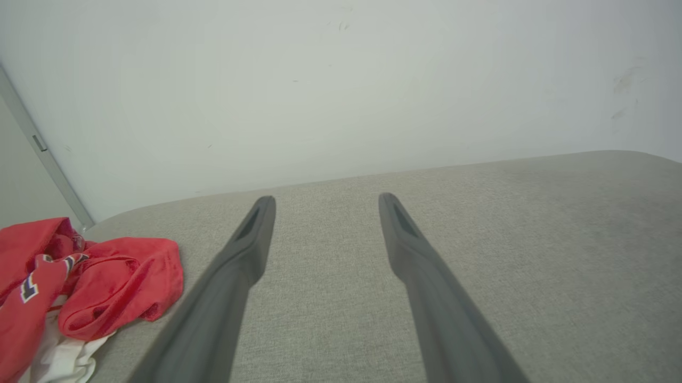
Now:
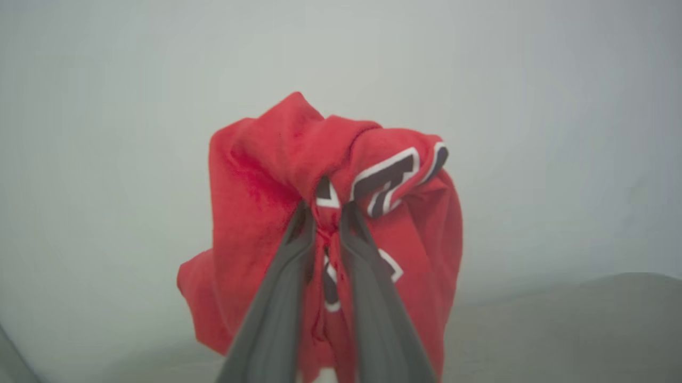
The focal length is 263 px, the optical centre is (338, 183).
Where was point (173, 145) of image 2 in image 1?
[198, 28]
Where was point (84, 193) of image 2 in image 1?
[136, 75]
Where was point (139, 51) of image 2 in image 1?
out of view
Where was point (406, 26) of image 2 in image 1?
out of view
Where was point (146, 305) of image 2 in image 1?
[191, 172]
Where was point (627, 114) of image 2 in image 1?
out of view
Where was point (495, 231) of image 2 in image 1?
[485, 109]
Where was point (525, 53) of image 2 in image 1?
out of view
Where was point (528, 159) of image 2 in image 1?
[516, 33]
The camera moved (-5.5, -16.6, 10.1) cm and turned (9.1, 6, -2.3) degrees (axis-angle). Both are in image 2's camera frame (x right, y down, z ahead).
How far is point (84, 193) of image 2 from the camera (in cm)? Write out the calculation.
Match in image 1: (136, 75)
Lens distortion: too large to triangulate
Depth by eye ≈ 38.0 cm
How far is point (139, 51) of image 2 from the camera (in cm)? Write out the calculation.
Match in image 1: out of view, so can't triangulate
Depth by eye ≈ 34.3 cm
